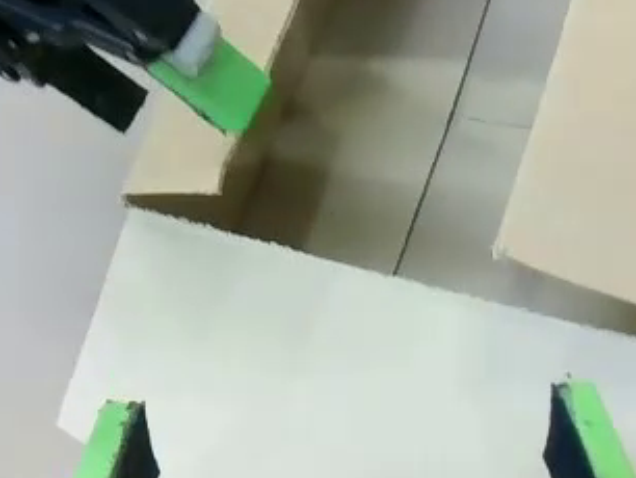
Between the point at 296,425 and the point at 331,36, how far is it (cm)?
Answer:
29.7cm
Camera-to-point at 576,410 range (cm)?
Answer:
13.1cm
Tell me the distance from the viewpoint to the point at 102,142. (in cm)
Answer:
60.6cm
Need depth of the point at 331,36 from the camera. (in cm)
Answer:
51.7cm
